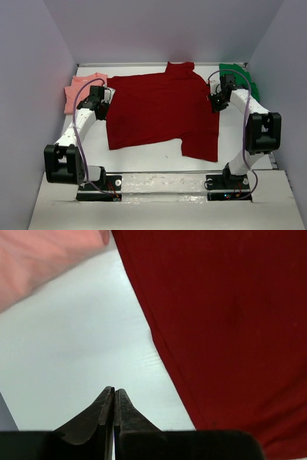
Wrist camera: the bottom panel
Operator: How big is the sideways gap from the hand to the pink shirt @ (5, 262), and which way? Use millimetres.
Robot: Left by 103 mm.
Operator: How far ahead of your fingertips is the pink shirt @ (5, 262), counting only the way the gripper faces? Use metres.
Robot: Approx. 0.124 m.
